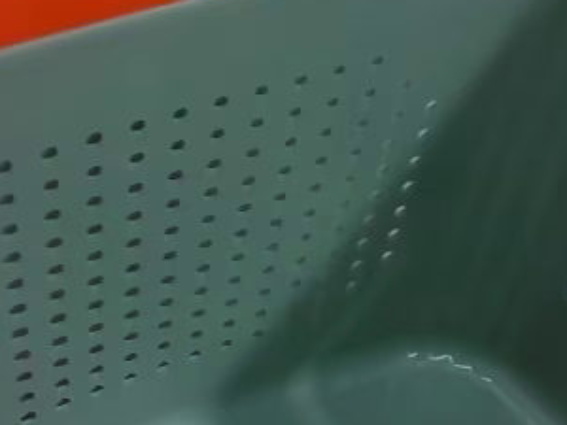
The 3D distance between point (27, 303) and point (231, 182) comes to 2.2 inches.
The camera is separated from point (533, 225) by 13.0 inches.
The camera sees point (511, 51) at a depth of 11.5 inches.
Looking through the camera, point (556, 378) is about 14.3 inches away.
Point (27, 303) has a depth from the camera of 10.8 inches.
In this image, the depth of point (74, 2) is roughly 8.5 inches.
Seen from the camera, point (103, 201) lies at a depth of 10.2 inches.
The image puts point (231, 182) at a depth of 11.0 inches.
